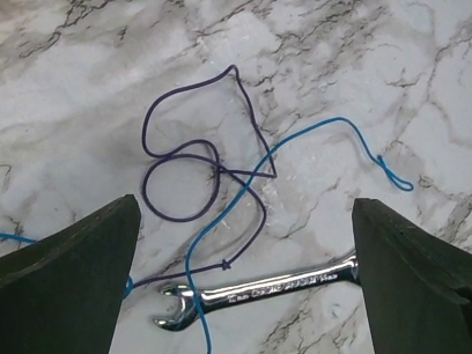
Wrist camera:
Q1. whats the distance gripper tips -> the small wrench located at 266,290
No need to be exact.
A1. 12 cm

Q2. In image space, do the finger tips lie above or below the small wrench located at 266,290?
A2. above

